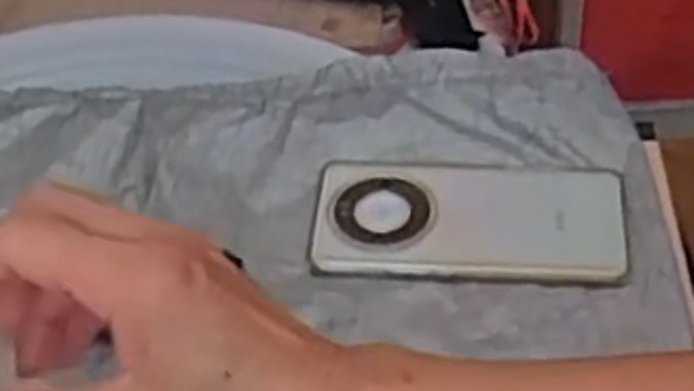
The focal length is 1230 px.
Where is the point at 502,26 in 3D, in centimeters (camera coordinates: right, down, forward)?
(13.9, -15.1, 108.1)

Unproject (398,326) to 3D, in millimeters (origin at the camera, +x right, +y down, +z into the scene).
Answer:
(25, 63, 601)

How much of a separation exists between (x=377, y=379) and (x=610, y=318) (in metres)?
0.227

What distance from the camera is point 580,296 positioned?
2.018 ft

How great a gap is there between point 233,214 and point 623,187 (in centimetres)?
21.0

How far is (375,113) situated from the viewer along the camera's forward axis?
701mm

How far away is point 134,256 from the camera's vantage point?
0.396 meters

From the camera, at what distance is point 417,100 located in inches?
27.97

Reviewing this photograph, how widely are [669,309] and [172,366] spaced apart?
11.56 inches

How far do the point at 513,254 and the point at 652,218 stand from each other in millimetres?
79

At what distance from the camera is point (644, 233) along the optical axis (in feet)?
2.086

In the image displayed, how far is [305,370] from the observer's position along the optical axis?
0.404 meters

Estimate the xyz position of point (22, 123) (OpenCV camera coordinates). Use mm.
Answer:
(-184, -42, 709)

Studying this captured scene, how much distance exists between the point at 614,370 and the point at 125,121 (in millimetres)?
363

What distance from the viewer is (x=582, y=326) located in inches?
23.74

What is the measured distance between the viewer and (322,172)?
0.674 meters

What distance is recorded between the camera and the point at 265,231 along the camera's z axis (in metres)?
0.654

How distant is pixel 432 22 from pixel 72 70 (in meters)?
0.310
